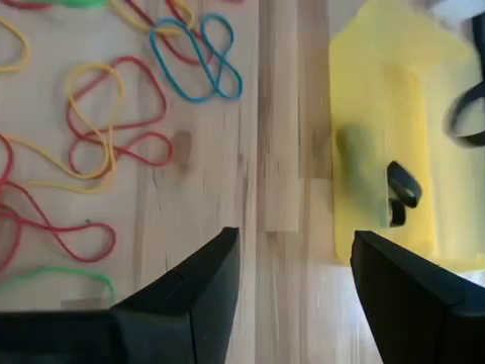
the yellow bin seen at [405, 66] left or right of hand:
Right.
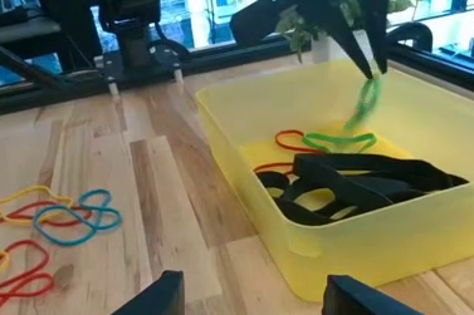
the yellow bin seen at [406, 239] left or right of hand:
Right.
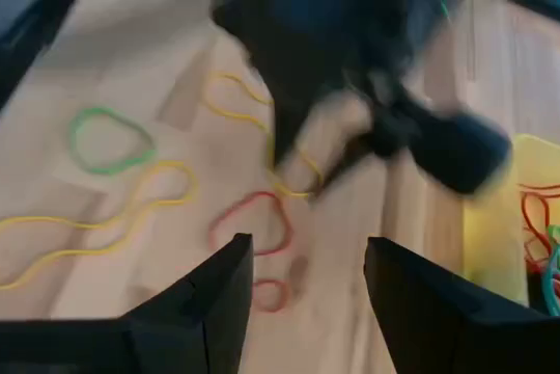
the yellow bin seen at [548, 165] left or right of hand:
Right.
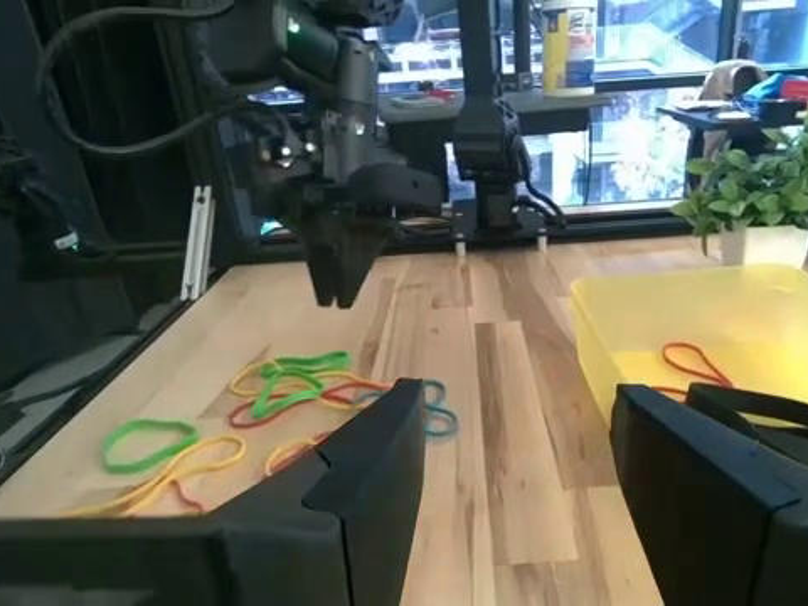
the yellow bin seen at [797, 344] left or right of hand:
Right.
